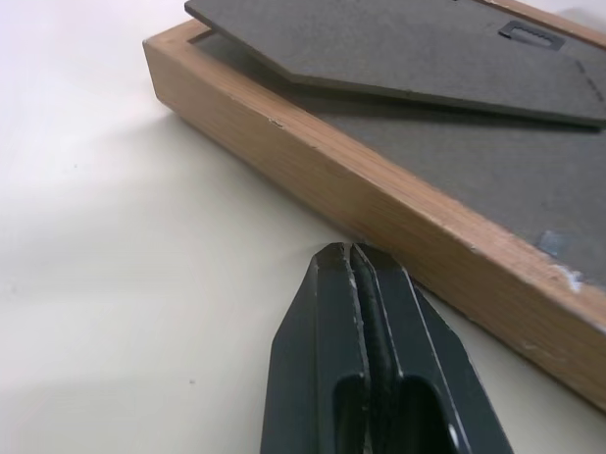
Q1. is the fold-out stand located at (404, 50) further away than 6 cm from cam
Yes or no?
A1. yes

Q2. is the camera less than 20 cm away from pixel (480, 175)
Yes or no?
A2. yes

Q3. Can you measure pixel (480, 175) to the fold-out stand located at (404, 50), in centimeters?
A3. 4.4 cm

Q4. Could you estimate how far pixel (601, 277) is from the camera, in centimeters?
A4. 8.2 cm

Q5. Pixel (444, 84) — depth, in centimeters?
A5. 10.6 cm

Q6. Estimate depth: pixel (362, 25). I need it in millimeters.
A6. 115 mm

